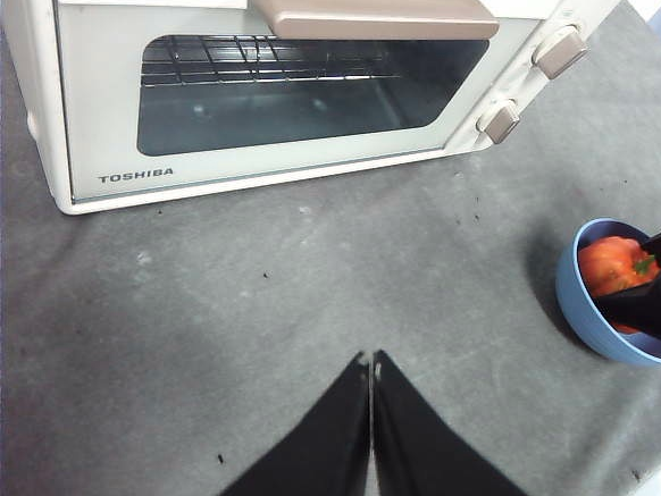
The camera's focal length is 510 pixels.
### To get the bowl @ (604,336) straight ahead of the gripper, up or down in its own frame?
down

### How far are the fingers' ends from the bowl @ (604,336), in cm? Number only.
33.7

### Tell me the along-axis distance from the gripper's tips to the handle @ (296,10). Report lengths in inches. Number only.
5.0

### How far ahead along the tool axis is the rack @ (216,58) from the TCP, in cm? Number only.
31.4

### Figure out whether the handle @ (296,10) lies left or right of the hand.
left

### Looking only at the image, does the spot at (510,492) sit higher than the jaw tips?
no

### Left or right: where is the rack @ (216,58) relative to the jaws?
left

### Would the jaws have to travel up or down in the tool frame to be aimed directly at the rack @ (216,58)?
up

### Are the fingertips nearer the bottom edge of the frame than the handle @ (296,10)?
yes

